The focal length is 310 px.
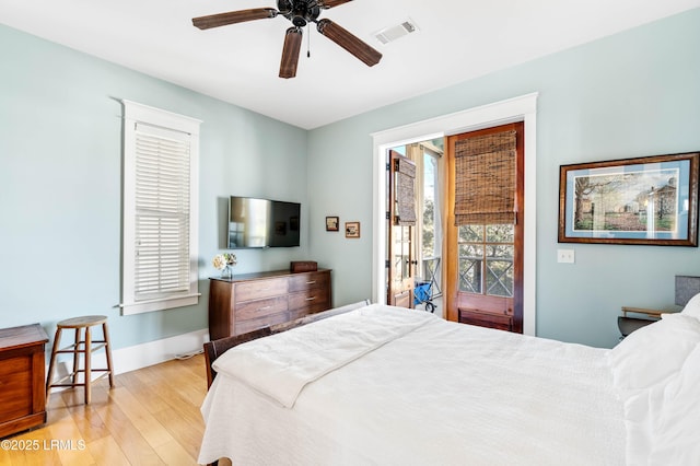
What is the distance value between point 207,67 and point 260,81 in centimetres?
51

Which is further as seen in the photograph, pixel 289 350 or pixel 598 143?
pixel 598 143

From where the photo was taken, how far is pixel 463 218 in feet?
10.6

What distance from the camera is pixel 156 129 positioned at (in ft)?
10.4

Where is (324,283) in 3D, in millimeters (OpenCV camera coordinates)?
(-351, 695, 4223)

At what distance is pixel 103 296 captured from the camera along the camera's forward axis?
284 centimetres

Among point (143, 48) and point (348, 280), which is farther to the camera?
point (348, 280)

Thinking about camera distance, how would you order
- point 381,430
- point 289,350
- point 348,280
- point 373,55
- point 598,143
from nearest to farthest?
point 381,430, point 289,350, point 373,55, point 598,143, point 348,280

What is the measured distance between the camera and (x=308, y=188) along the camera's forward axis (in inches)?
186

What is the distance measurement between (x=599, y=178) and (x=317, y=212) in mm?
3269

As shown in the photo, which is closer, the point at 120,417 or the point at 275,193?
the point at 120,417

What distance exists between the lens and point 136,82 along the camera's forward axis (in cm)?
303

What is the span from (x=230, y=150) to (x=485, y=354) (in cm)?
349

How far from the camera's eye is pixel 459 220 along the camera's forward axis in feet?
10.6

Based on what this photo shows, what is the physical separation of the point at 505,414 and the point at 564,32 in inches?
110

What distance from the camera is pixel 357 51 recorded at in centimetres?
203

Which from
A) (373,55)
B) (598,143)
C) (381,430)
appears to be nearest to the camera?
(381,430)

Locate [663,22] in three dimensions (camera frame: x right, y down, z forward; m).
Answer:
(2.28, -1.53, 2.25)

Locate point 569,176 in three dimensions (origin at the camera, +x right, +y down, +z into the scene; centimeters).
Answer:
(183, -47, 257)

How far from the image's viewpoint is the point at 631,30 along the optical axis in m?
2.35

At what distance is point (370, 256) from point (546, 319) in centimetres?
198

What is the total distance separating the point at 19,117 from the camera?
2443mm

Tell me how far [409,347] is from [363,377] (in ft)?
1.58
